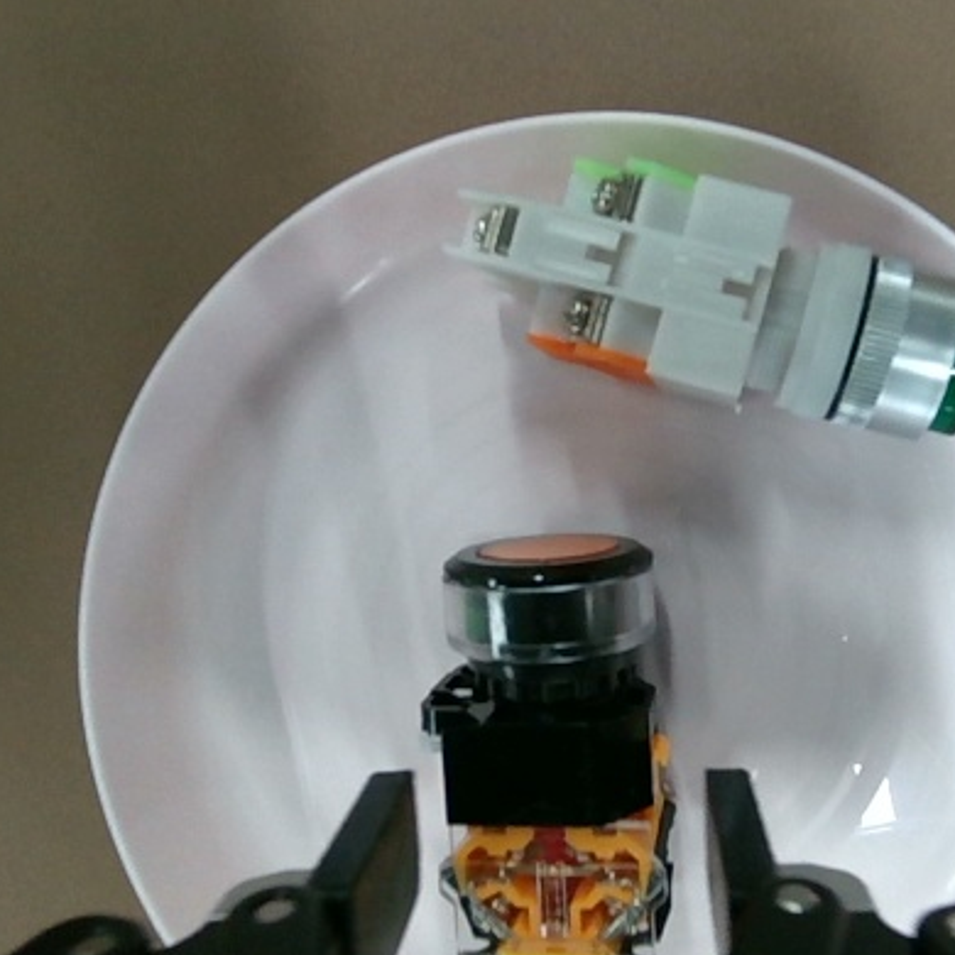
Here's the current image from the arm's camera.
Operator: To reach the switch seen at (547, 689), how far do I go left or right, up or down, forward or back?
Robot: 1 mm left, 28 mm up and 14 mm back in the gripper frame.
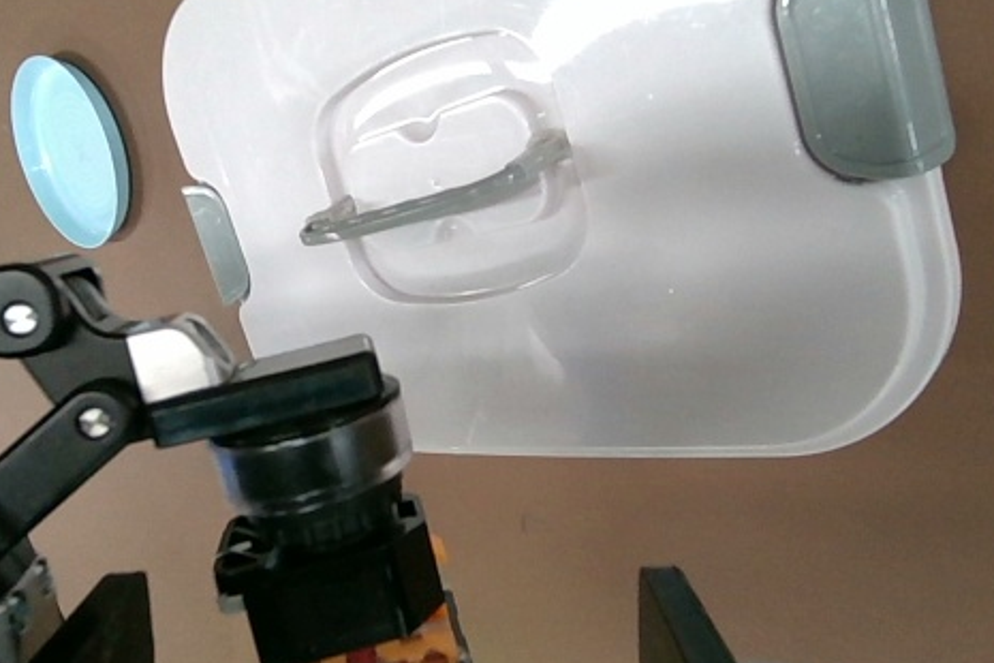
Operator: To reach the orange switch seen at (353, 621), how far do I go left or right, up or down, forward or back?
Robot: 9 mm left, 12 mm down and 8 mm forward in the gripper frame.
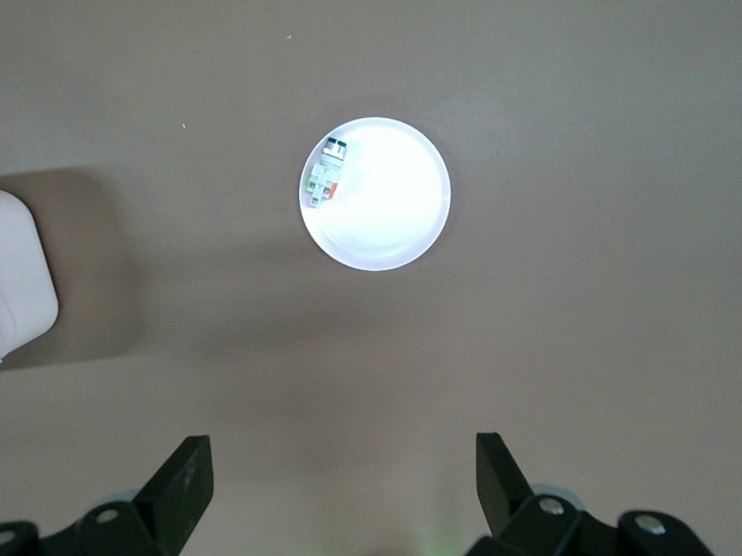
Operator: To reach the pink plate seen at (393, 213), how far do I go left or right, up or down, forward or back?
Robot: 40 mm right, 96 mm up and 414 mm forward in the gripper frame.
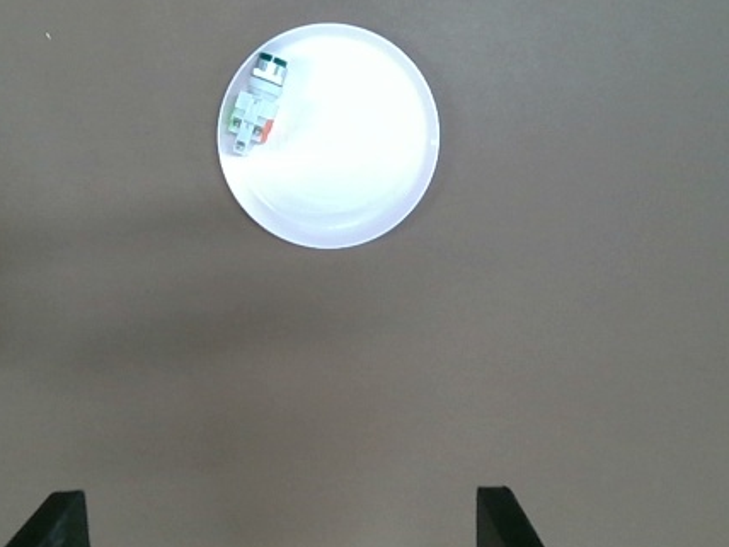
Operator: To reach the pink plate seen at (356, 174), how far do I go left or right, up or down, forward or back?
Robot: 41 mm right, 87 mm up and 416 mm forward in the gripper frame.
